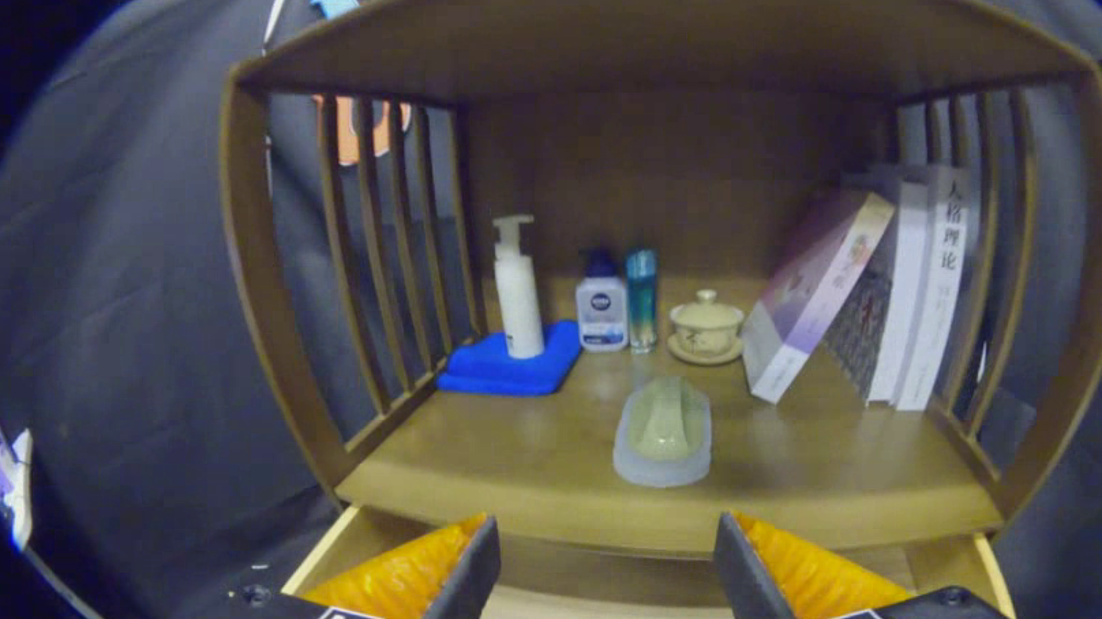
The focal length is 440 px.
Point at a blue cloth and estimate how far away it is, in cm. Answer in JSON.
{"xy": [487, 372], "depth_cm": 45.9}
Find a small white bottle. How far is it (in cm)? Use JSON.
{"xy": [518, 293], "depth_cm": 48.2}
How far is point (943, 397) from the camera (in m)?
0.338
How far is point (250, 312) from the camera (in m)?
0.218
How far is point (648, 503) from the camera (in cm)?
29.2
